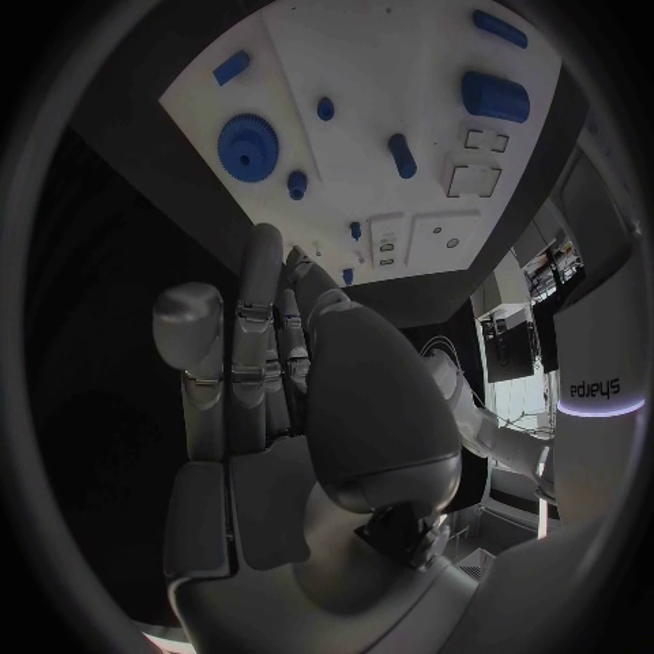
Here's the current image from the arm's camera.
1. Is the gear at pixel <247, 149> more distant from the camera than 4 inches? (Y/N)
Y.
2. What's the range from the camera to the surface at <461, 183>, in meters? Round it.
Roughly 0.15 meters.
